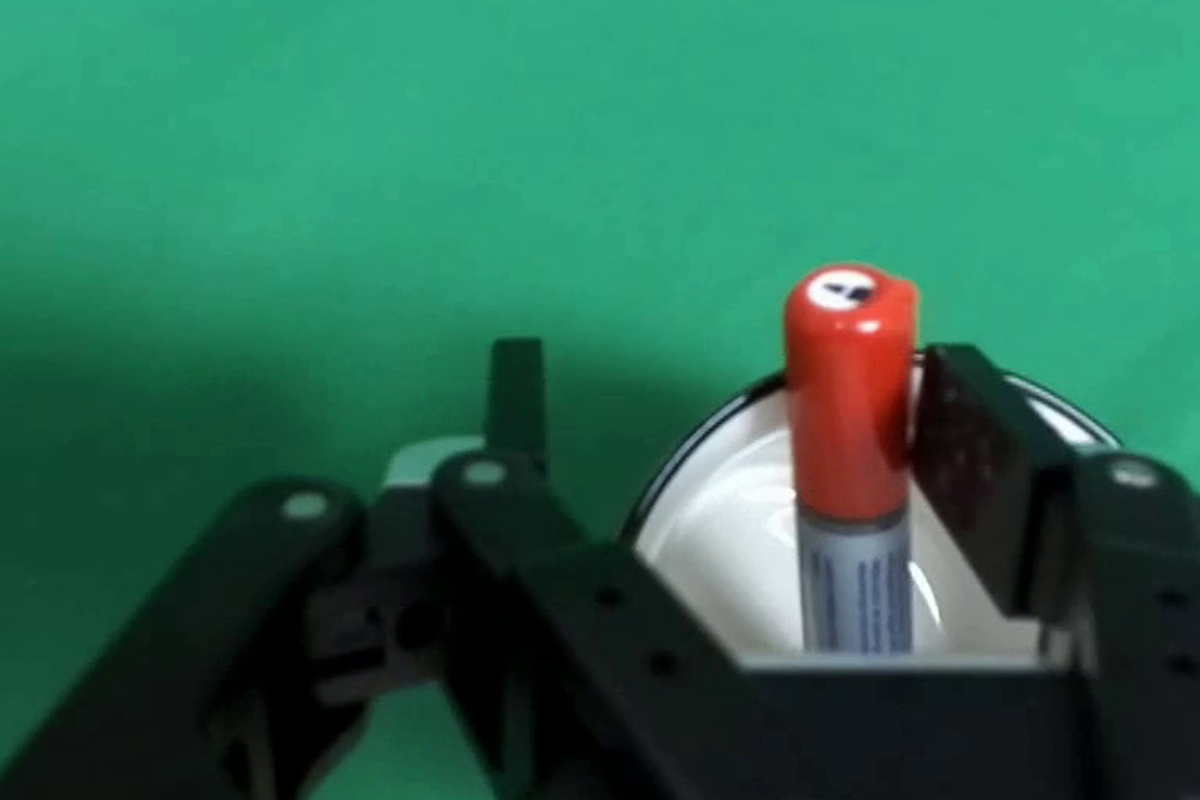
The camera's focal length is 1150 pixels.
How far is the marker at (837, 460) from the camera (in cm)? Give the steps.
True size ≈ 1.6 cm
Opposite edges: (792, 460), (906, 460)
Apparent size = 906 - 792 = 114 px
Distance from the camera = focal length × true size / apparent size = 1150 × 1.6 / 114 = 16.1 cm
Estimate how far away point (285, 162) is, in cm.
27.2
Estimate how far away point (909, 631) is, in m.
0.187
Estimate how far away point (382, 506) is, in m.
0.126
